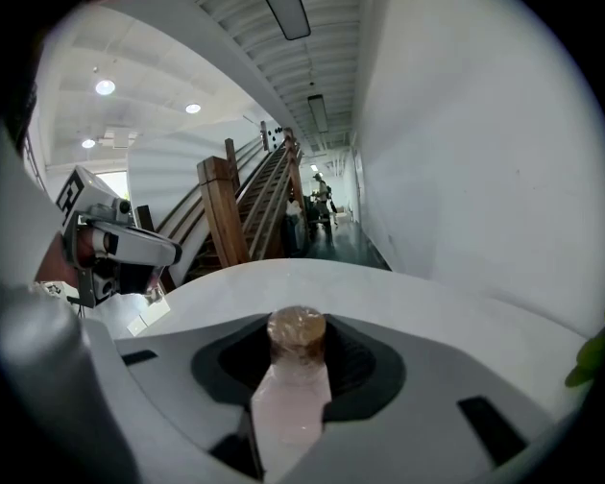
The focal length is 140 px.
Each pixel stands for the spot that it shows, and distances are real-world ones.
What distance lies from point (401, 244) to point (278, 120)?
2.762 metres

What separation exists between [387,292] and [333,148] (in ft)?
14.874

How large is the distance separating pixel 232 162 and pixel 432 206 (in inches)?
141.85

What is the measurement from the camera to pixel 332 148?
3720mm

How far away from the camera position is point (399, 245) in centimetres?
116.9

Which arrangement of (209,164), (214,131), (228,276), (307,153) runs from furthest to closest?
1. (307,153)
2. (214,131)
3. (209,164)
4. (228,276)

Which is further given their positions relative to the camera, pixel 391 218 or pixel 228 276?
pixel 391 218

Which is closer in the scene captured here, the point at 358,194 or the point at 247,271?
the point at 247,271

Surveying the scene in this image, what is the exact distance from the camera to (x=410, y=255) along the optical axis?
95.1 cm

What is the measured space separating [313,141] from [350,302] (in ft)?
14.561

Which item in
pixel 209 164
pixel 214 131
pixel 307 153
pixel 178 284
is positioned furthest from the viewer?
pixel 307 153

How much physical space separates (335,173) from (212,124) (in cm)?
361.8

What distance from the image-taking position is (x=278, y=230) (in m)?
2.077

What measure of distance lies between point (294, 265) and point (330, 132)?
383.3 centimetres

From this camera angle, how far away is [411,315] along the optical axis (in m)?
0.174

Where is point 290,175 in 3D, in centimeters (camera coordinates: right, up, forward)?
(-23.4, 130.2, 266.0)

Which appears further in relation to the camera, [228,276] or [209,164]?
[209,164]

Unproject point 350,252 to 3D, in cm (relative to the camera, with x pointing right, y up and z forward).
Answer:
(84.6, -17.6, 244.1)

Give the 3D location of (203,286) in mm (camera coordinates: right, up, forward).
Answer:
(-281, -126, 352)

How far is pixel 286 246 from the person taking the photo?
2.409 metres

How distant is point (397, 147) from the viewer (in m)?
0.919

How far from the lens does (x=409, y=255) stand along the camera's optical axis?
3.190 feet

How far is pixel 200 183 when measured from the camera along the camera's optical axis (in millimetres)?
801
